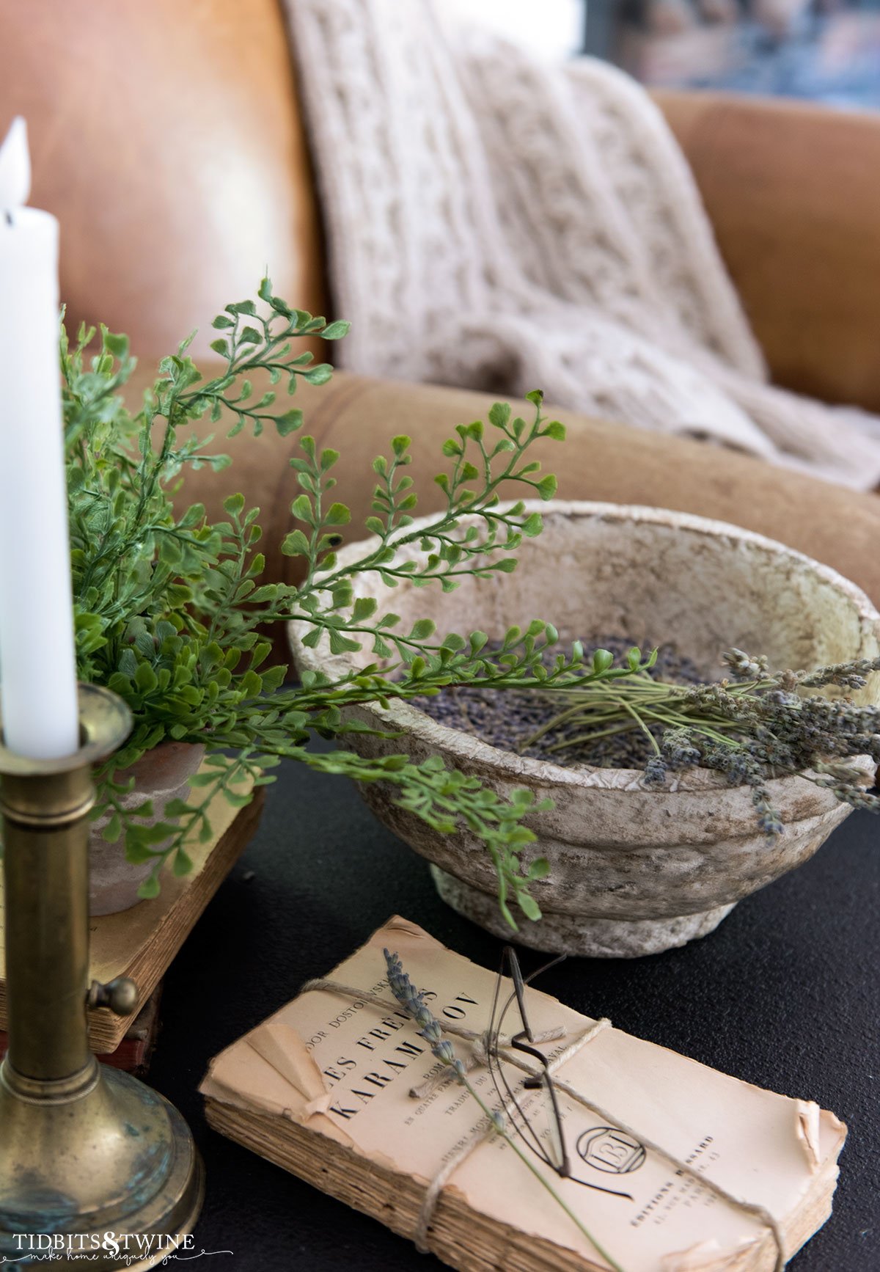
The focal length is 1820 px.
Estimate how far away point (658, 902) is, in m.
0.716
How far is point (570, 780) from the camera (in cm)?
67.1
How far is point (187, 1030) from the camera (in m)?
0.742
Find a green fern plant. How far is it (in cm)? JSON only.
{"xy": [219, 599], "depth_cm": 71.6}
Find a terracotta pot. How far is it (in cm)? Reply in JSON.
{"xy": [154, 786], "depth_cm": 71.3}
